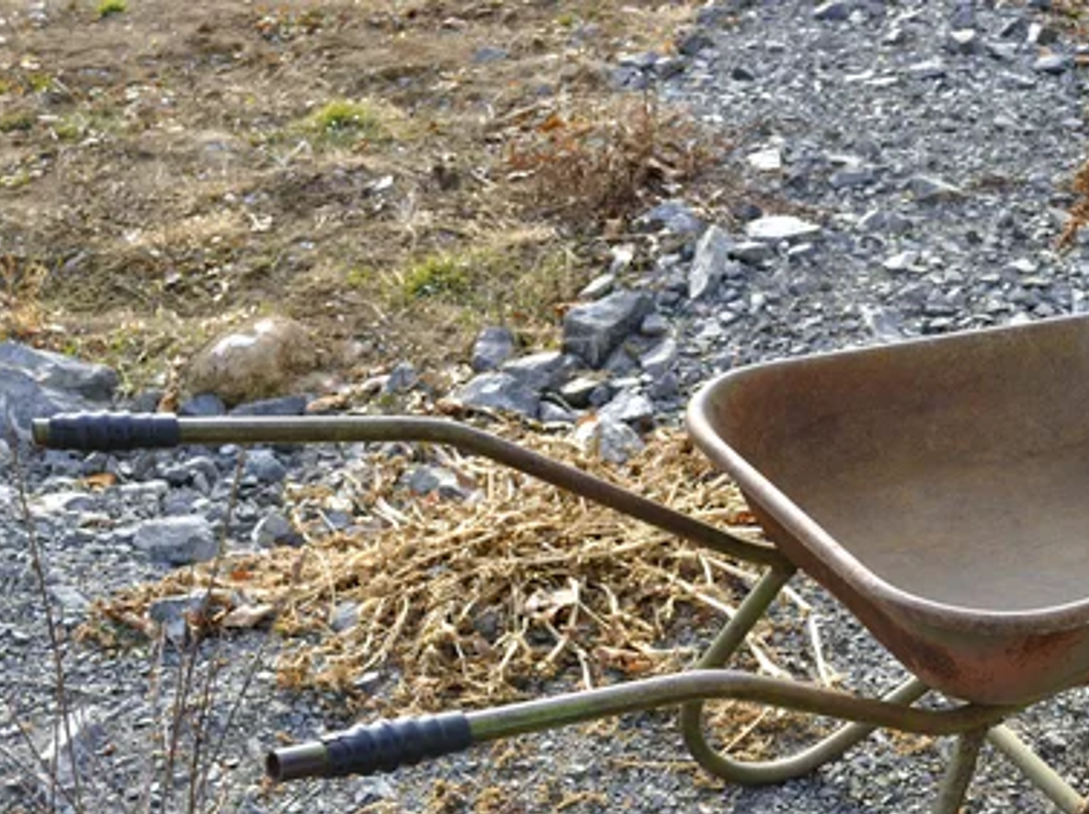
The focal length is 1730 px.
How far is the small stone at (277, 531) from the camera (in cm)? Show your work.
Opposite edges: (251, 536), (303, 536)
Physical size ≈ 11.9 cm
Size in the image = 303 - 251 = 52 px
Distance from the camera = focal length * physical size / size in the image = 1730 * 11.9 / 52 = 395.9 cm
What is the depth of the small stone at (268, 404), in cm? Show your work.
Opposite edges: (231, 409), (307, 407)
Physical size ≈ 20.4 cm
Size in the image = sqrt((307 - 231)^2 + (409 - 407)^2) = 76 px
Distance from the camera = focal length * physical size / size in the image = 1730 * 20.4 / 76 = 464.4 cm
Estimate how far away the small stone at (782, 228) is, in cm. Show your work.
Opposite edges: (744, 227), (819, 230)
Physical size ≈ 22.5 cm
Size in the image = sqrt((819 - 744)^2 + (230 - 227)^2) = 75 px
Distance from the camera = focal length * physical size / size in the image = 1730 * 22.5 / 75 = 519.0 cm
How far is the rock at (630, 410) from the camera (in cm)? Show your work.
Opposite edges: (597, 413), (655, 413)
Physical size ≈ 14.6 cm
Size in the image = 655 - 597 = 58 px
Distance from the camera = focal length * physical size / size in the image = 1730 * 14.6 / 58 = 435.5 cm
